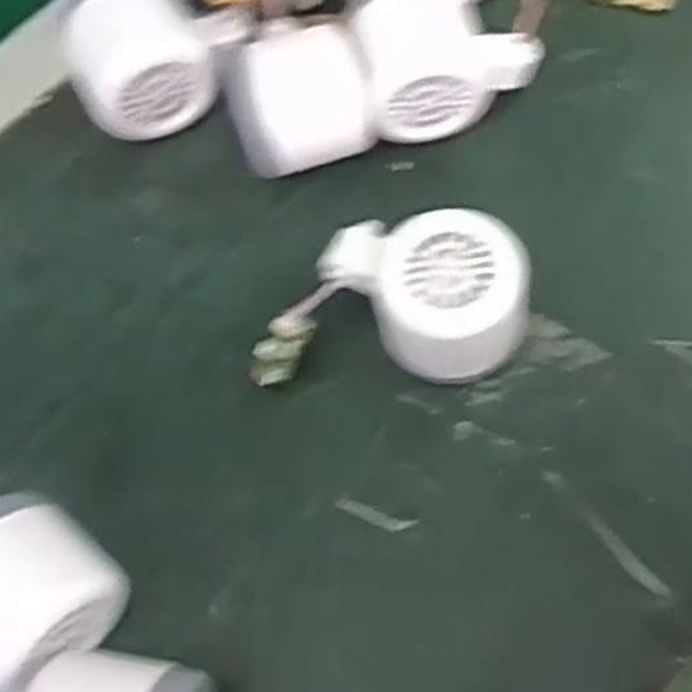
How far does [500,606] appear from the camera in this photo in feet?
1.218

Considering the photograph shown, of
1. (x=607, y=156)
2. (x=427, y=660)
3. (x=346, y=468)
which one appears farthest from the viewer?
(x=607, y=156)

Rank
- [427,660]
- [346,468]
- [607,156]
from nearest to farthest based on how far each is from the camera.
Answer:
[427,660], [346,468], [607,156]

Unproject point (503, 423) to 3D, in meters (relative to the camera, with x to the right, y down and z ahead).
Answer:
(0.068, 0.033, 0.409)

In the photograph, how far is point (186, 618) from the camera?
1.259 feet

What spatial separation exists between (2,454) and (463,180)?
242mm

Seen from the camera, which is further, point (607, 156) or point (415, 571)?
point (607, 156)

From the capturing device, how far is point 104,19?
463mm

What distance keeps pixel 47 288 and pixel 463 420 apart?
0.203m

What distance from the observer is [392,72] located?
435 mm

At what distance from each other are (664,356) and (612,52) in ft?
0.544

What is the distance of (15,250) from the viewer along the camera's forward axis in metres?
0.472

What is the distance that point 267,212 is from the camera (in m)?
0.474

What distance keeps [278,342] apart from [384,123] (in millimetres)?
114

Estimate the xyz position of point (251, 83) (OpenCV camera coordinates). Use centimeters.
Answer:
(-4.0, -11.5, 43.7)

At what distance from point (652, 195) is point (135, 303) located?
0.244m

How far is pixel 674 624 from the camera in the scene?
356mm

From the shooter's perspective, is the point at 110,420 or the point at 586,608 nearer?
the point at 586,608

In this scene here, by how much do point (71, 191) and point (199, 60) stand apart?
8.8cm

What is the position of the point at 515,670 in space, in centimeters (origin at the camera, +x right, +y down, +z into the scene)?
(6.4, 12.3, 35.9)

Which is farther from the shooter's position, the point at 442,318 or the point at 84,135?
the point at 84,135

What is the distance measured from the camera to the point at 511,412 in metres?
0.410

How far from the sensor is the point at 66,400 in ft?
1.453
